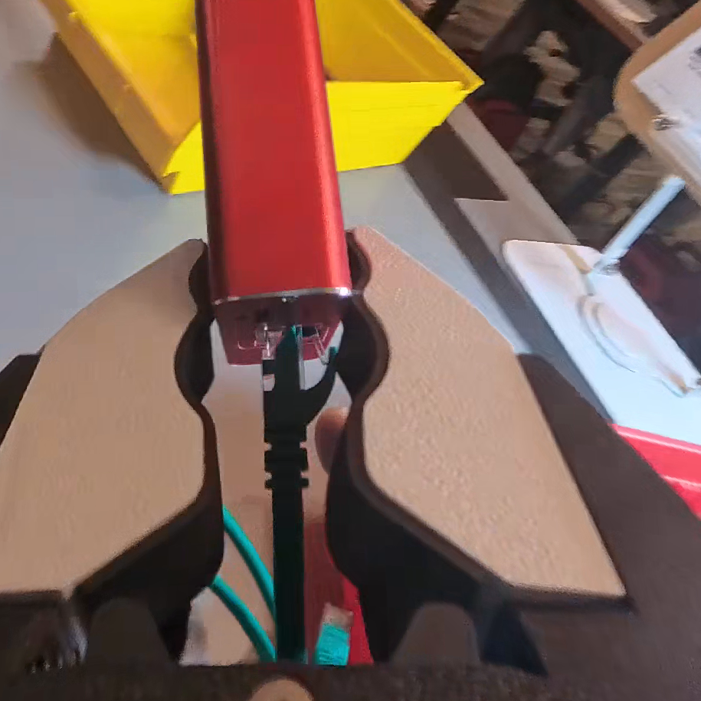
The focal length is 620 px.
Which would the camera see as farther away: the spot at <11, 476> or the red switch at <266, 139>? the red switch at <266, 139>
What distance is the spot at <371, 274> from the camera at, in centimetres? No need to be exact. 11 cm
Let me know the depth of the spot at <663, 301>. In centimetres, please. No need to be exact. 191 cm
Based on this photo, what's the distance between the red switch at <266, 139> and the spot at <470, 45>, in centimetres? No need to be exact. 368 cm
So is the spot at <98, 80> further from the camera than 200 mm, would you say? yes
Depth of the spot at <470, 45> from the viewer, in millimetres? 3320 mm
